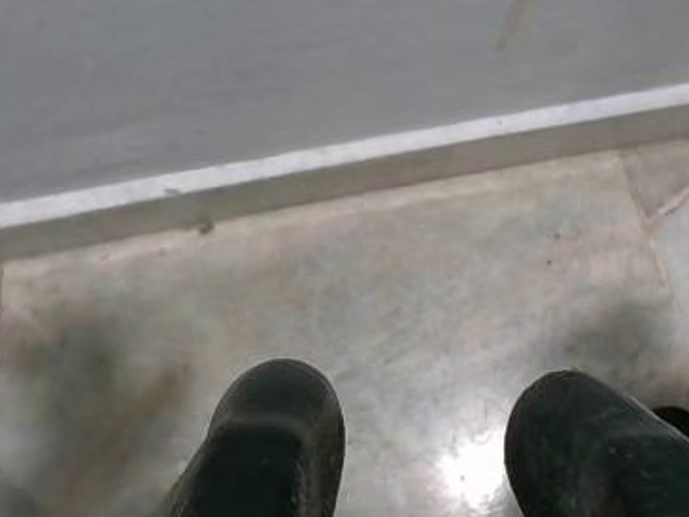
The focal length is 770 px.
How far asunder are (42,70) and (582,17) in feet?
1.001

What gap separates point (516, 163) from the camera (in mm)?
669

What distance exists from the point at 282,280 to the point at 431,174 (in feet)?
0.506

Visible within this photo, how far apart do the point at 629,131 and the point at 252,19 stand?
14.81 inches

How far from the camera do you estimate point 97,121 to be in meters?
0.475

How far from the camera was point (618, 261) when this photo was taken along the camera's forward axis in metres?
0.667

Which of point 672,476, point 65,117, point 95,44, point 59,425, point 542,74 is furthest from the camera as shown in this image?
point 59,425

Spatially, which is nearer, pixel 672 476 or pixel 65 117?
pixel 672 476

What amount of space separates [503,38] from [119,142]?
0.814 ft

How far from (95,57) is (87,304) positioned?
29.6cm

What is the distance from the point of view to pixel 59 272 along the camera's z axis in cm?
65.5

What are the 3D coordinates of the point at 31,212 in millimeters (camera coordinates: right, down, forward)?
(-229, -33, 573)

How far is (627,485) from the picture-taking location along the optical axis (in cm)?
6.7

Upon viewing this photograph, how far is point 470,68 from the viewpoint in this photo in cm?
50.0

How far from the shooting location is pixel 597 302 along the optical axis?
2.165 ft

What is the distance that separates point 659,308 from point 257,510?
66.1cm

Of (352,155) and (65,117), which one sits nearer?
(65,117)

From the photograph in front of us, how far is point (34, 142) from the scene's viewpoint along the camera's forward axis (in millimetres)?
483

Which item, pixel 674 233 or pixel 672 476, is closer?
pixel 672 476

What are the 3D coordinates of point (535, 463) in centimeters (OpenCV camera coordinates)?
(2.3, 2.5, 9.0)

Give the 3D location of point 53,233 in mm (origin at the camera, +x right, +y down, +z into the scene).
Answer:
(-226, -18, 607)

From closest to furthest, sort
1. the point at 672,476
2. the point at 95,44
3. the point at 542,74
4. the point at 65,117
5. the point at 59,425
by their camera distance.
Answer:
the point at 672,476 → the point at 95,44 → the point at 65,117 → the point at 542,74 → the point at 59,425

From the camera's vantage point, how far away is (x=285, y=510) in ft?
0.210
